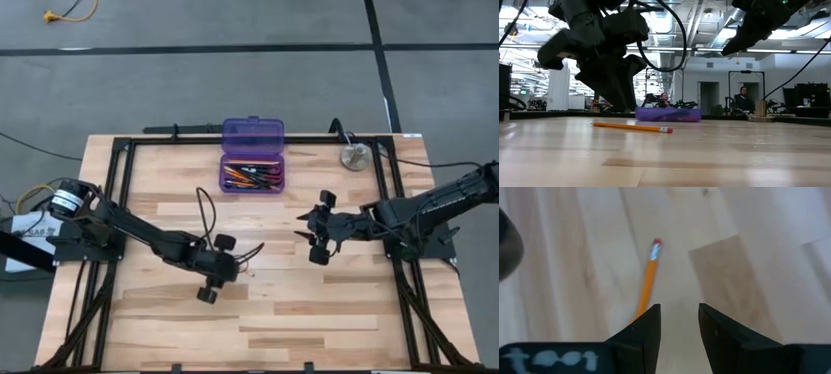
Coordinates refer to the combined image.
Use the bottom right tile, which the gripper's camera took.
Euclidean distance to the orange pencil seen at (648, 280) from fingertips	50 mm.
